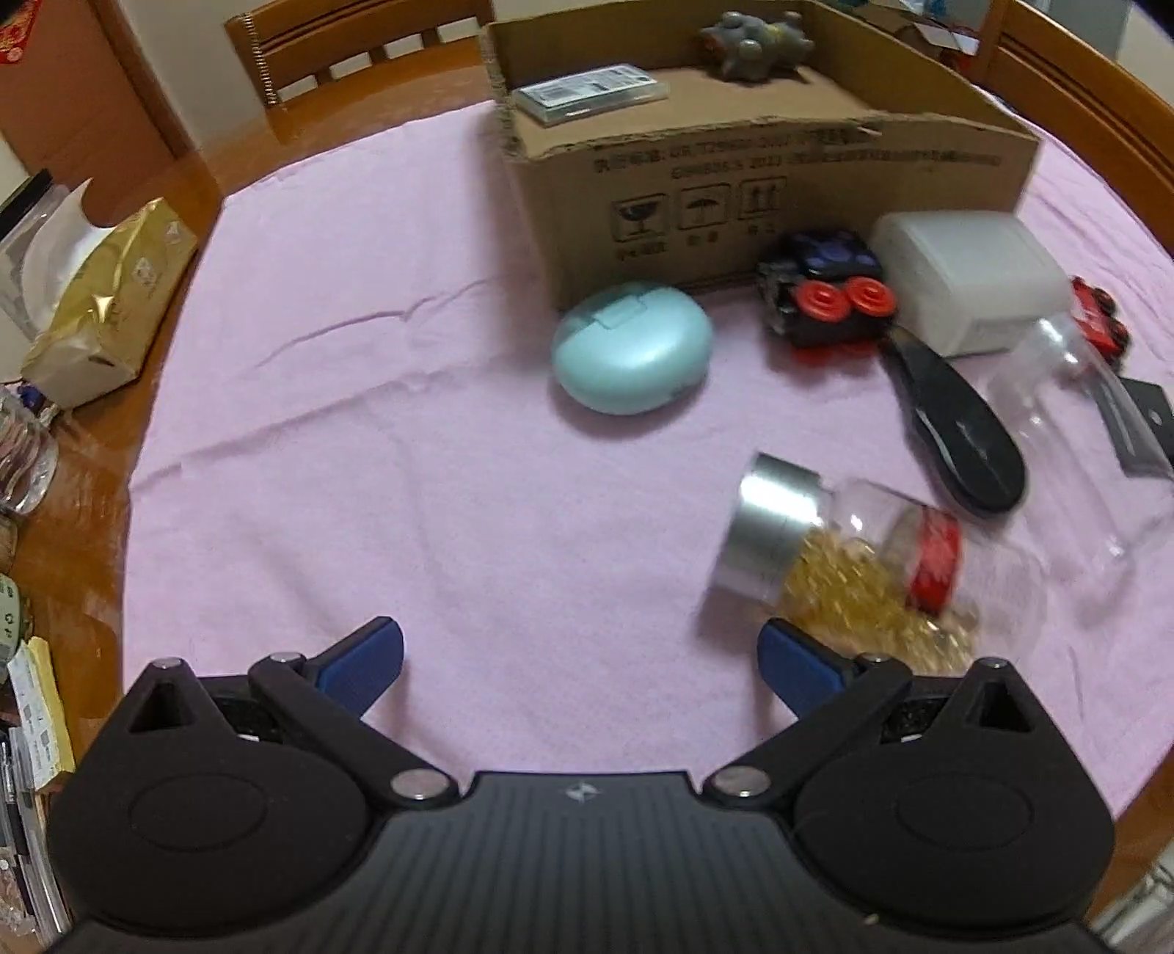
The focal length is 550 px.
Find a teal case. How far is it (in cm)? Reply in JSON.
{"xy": [630, 349], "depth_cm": 17.8}
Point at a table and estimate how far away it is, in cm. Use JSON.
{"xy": [355, 108], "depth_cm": 37.8}
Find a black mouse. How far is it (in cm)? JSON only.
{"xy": [960, 432], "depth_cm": 16.1}
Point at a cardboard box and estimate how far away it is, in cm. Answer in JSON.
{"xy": [769, 191], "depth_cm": 17.3}
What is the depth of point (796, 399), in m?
0.187
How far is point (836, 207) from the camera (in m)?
0.181
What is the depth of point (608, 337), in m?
0.181
